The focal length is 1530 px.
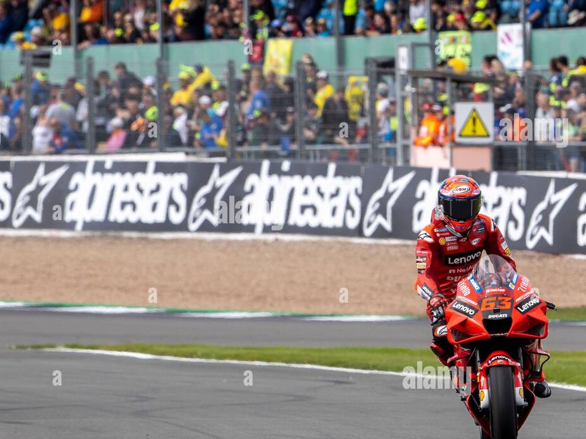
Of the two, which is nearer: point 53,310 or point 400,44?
point 53,310

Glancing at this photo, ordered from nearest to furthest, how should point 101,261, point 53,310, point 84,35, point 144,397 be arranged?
point 144,397 < point 53,310 < point 101,261 < point 84,35

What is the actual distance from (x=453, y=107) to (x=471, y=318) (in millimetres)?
14023

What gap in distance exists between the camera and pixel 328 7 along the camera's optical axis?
1099 inches

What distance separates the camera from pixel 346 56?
26945 mm

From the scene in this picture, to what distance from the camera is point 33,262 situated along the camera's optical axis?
23.2m

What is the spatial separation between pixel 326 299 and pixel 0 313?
421 cm

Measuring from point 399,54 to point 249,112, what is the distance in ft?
8.74

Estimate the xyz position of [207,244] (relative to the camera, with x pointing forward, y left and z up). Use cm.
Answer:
(2420, 136, -40)

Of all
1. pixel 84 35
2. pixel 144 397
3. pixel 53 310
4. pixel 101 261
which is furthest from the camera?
pixel 84 35

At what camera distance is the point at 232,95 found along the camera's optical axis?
24610 millimetres

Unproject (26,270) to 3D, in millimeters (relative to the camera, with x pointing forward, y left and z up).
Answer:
(22574, 3963, -752)

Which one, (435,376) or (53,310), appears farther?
(53,310)

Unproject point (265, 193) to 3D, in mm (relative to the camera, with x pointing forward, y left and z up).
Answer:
(24100, 438, 418)

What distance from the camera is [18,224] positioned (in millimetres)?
25831

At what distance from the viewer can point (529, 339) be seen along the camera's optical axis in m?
8.68

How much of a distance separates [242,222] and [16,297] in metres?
4.85

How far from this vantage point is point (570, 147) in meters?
21.1

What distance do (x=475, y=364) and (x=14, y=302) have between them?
12183 millimetres

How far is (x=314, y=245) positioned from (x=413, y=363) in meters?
9.42

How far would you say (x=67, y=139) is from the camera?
2583cm

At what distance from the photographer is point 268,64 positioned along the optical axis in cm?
2725

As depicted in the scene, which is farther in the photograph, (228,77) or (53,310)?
(228,77)
